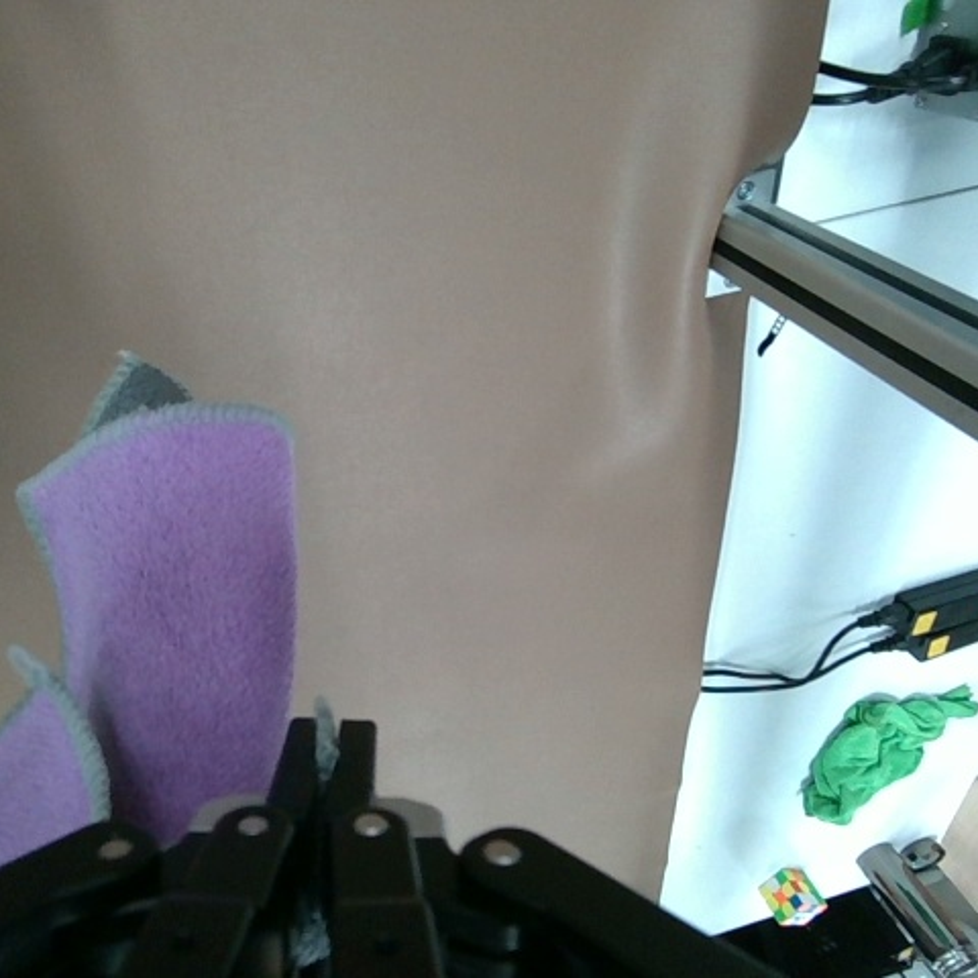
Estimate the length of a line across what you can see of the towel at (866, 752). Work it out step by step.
True size ≈ 22.6 cm
Edges: (805, 811), (928, 695)
Apparent size = sqrt((928 - 805)^2 + (811 - 695)^2) = 169 px
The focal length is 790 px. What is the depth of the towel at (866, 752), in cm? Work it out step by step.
Distance from the camera = focal length * true size / apparent size = 790 * 22.6 / 169 = 105.6 cm
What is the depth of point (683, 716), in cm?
86.0
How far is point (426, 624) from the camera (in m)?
0.675
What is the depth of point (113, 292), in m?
0.450
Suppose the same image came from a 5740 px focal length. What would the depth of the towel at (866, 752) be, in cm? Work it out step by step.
Distance from the camera = focal length * true size / apparent size = 5740 * 22.6 / 169 = 767.6 cm
